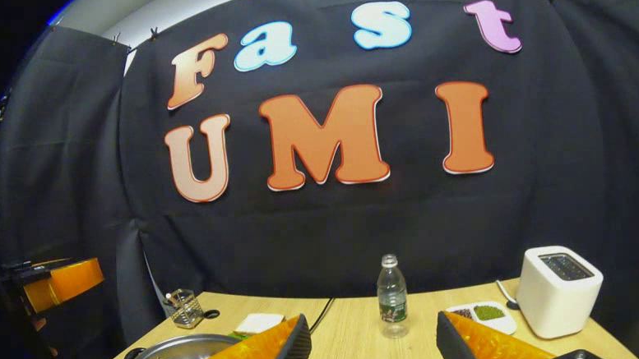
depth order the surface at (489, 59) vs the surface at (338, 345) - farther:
the surface at (489, 59)
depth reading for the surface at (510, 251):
601 millimetres
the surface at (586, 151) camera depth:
508 millimetres
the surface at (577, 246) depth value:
530 millimetres
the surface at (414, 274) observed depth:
678 millimetres
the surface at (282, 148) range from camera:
728 millimetres
